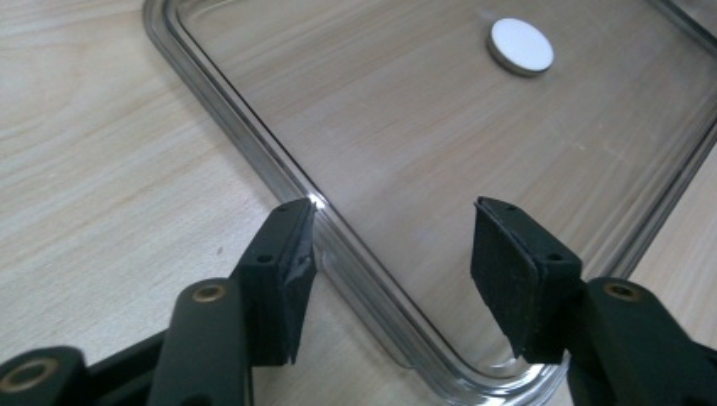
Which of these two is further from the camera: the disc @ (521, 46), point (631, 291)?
disc @ (521, 46)
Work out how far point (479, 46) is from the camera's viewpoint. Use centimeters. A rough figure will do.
19
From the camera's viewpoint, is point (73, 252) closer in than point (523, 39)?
Yes.
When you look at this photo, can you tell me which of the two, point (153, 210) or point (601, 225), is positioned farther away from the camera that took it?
point (601, 225)
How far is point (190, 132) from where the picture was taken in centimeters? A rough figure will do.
13
